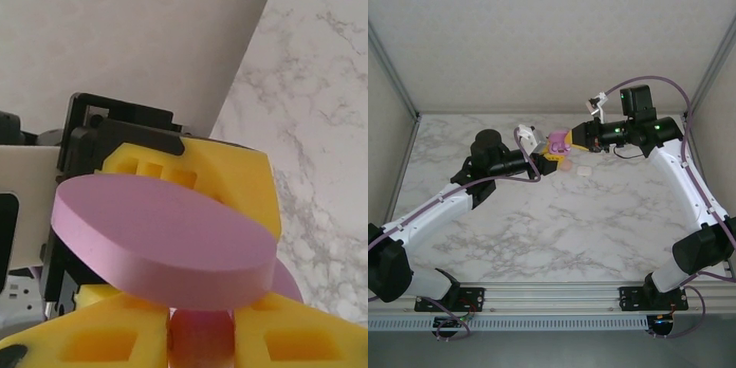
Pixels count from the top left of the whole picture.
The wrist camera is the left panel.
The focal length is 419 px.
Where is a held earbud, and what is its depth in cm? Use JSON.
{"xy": [200, 348], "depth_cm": 8.5}
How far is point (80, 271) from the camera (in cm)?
16.0
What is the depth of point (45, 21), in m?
0.647
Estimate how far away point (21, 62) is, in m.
0.658
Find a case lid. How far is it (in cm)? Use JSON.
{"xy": [163, 239], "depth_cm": 8.0}
